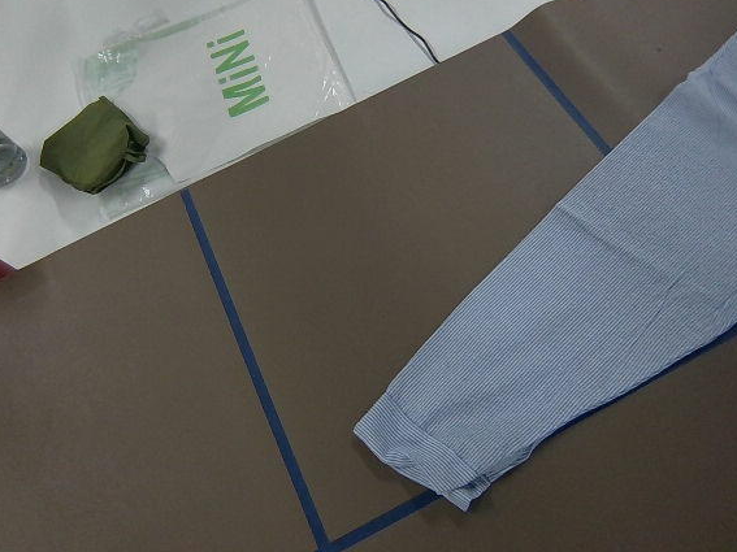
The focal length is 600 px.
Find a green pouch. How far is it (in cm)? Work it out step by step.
Pixel: (95, 148)
Opposite edges: (61, 177), (130, 120)
Size in the image = sqrt((130 - 61)**2 + (177 - 120)**2) = 89 px
Physical size ~ 11.3 cm
Depth = focal length * physical size / size in the image = 600 * 11.3 / 89 = 76.2 cm
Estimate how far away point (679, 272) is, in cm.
53.7
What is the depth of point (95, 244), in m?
0.64
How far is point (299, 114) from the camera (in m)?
0.81
